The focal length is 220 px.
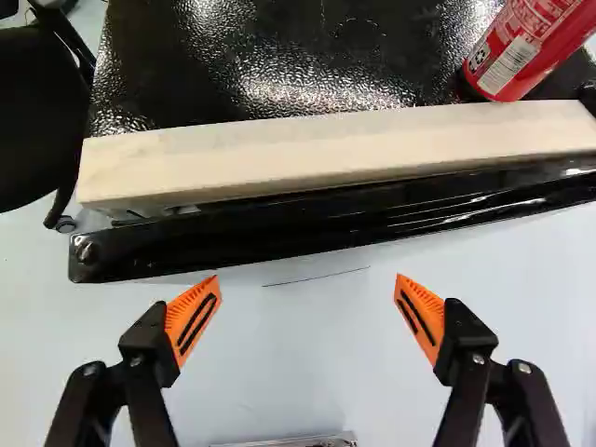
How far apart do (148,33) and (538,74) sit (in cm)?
29.8

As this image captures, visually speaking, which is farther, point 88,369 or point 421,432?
point 421,432

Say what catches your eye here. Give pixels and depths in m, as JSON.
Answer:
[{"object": "red can", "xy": [526, 42], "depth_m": 0.135}, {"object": "light strip", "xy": [326, 150], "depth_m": 0.158}]

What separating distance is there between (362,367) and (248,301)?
501 millimetres

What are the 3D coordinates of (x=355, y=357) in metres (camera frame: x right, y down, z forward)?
(0.187, 0.470, 0.845)

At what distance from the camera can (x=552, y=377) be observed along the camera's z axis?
2.876 feet

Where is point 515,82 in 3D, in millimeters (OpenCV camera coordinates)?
(155, -112, 158)

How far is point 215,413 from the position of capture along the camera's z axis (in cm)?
77.0

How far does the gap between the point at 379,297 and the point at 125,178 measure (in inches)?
36.07

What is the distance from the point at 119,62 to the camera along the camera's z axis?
0.166 metres

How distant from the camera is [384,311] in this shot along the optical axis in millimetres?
892

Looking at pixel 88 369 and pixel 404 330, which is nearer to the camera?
pixel 88 369

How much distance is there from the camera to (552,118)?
7.08 inches

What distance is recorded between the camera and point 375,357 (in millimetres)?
851

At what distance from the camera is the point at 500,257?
97.5cm

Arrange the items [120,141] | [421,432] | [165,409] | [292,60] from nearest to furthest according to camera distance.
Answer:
[165,409] < [120,141] < [292,60] < [421,432]

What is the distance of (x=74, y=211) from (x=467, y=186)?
132.1cm

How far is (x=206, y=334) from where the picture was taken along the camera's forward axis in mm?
822
